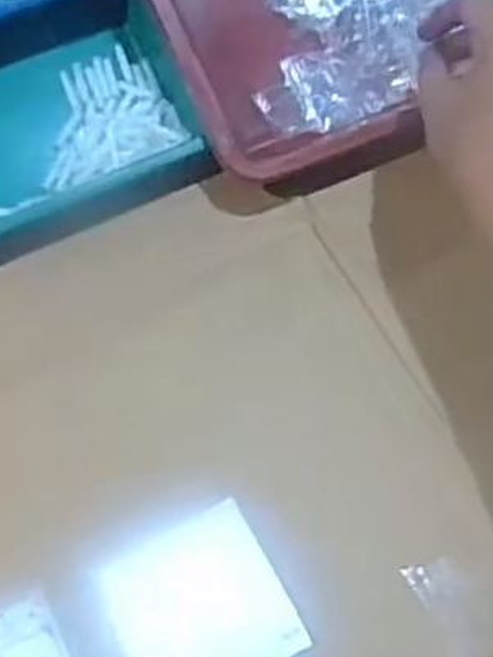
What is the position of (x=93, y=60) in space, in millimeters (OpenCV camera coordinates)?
(-103, -180, 637)

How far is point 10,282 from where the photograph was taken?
611 millimetres

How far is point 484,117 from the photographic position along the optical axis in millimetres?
501

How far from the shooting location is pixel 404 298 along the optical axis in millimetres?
629

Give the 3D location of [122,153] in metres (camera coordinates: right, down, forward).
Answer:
(-0.080, -0.113, 0.615)

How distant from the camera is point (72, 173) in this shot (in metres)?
0.614

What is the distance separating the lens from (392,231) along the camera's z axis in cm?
62.7

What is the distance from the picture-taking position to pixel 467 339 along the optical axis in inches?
24.01

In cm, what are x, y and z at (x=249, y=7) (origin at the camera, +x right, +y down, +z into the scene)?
(0.2, -22.3, 65.3)

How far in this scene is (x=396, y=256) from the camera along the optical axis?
0.628 meters

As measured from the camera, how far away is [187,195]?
2.029ft

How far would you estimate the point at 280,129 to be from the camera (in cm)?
63.9

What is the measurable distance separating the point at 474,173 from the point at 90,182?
246 millimetres
